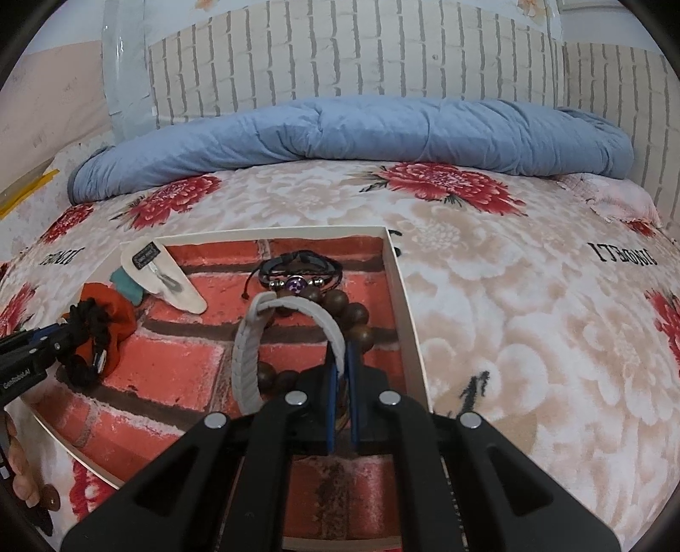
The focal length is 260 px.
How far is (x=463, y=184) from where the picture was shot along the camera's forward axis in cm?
42.2

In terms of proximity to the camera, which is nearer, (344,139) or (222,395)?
(222,395)

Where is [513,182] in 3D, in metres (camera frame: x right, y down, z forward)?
(0.390, -0.217, 0.468)

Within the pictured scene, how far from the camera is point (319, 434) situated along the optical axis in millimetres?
67

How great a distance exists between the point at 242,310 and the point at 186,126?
74.4 centimetres

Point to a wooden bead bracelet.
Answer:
(357, 316)

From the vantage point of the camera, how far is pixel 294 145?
21.03 inches

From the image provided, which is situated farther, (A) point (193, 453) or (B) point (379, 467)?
(B) point (379, 467)

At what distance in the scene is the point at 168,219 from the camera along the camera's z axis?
14.92 inches

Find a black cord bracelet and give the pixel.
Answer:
[298,272]

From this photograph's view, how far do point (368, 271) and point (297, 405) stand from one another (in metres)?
0.175

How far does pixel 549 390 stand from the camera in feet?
0.415

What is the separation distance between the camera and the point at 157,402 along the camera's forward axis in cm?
13.4

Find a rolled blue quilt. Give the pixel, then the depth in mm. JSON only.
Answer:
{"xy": [361, 132], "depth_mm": 508}

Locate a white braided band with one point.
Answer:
(249,357)

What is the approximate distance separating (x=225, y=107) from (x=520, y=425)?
119.8 cm

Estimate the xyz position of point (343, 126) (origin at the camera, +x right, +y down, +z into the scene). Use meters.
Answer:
(0.006, -0.336, 0.510)

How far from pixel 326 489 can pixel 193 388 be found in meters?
0.109

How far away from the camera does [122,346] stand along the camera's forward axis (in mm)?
167

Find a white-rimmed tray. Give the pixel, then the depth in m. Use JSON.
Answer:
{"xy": [400, 297], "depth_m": 0.180}

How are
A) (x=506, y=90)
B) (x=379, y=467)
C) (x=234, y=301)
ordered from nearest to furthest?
1. (x=379, y=467)
2. (x=234, y=301)
3. (x=506, y=90)

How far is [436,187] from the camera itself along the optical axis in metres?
0.407

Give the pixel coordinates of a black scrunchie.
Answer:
(97, 330)
